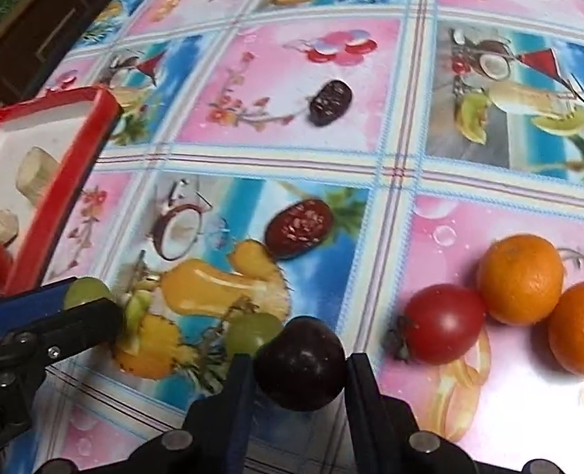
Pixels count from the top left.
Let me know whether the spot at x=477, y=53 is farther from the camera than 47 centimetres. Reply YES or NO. NO
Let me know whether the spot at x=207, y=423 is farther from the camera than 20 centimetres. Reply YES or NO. NO
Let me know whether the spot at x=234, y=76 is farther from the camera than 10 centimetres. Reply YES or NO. YES
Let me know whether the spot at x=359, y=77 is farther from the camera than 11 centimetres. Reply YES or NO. YES
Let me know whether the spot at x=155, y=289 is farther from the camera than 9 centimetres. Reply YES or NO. YES
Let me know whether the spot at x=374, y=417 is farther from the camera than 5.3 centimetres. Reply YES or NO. YES
